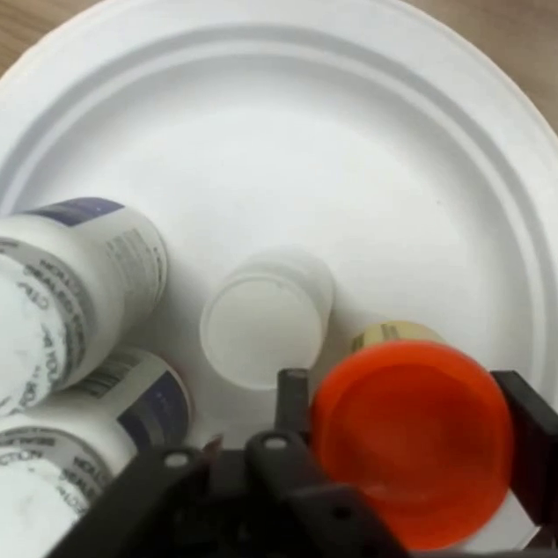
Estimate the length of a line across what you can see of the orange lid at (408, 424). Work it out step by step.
Real span ≈ 4.9 cm
Edge pixels: (340, 362), (499, 506)
Span in the image = sqrt((499 - 340)^2 + (506 - 362)^2) = 215 px
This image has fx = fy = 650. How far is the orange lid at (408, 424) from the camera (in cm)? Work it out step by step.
Depth = focal length * real span / span in the image = 650 * 4.9 / 215 = 14.8 cm
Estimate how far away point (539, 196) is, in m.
0.185
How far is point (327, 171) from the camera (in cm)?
20.5
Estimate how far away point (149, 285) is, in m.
0.194
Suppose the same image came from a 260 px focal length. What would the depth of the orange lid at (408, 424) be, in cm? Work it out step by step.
Depth = focal length * real span / span in the image = 260 * 4.9 / 215 = 5.9 cm
